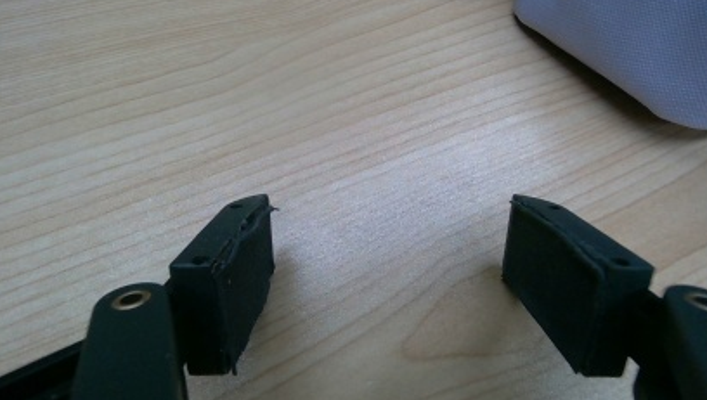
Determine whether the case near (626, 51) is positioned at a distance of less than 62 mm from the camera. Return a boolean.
False

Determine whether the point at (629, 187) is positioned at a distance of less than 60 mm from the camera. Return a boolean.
False

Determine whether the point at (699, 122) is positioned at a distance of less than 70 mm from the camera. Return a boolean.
False

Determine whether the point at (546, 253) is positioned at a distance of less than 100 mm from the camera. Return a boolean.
True

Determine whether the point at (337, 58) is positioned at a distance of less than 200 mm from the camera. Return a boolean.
True

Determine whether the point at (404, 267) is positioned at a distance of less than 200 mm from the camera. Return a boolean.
True

